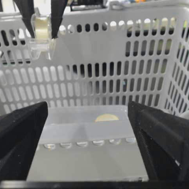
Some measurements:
Distance of the spot at pixel (96, 134) relative to the shopping basket near (115, 63), in cm? 28.8cm
Identify whichever of the shopping basket near (115, 63) and the spot at pixel (96, 134) lies farther from the camera. The shopping basket near (115, 63)
Is the spot at pixel (11, 175) set back farther from the camera than the spot at pixel (11, 26)? No
Give the depth of the spot at pixel (165, 83) relative to the camera. Use cm. 52.2cm
How far is the spot at pixel (56, 134) away from the spot at pixel (99, 148), in cm? 5.5cm
What distance separates the spot at pixel (99, 148) from the camera, in cm? 26.8cm
